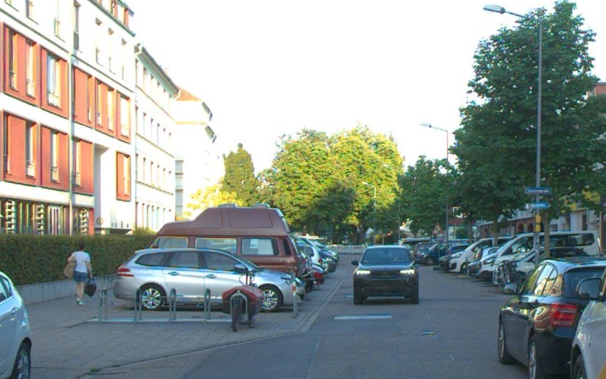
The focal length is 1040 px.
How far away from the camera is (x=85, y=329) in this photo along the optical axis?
20.8 meters

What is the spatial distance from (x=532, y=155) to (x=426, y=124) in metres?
28.0

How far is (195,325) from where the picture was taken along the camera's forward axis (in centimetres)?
2122

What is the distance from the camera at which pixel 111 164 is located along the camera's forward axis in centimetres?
6374

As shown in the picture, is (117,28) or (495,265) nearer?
(495,265)

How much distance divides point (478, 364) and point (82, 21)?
1854 inches

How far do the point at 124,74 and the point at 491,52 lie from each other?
35.5m

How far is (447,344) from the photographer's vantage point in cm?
1642

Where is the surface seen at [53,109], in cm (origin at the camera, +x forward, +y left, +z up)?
(5238, 1199, 367)

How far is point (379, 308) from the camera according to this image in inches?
1025

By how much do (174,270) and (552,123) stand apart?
15513 mm

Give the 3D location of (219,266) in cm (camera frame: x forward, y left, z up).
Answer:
(2497, 197, -175)

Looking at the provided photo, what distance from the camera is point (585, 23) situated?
36.6 meters

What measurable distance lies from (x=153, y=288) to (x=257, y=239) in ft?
11.9

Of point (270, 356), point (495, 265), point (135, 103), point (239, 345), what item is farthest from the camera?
point (135, 103)

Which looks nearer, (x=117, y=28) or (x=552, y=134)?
(x=552, y=134)

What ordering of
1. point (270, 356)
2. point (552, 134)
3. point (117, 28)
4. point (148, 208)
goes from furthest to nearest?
point (148, 208) > point (117, 28) > point (552, 134) > point (270, 356)

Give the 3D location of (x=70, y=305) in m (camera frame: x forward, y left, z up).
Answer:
(27.23, 5.89, -2.83)

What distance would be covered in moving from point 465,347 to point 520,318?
205 inches

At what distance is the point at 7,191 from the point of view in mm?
45742

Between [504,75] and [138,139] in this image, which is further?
[138,139]

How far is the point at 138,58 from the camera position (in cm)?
7191

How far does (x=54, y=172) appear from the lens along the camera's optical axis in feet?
173
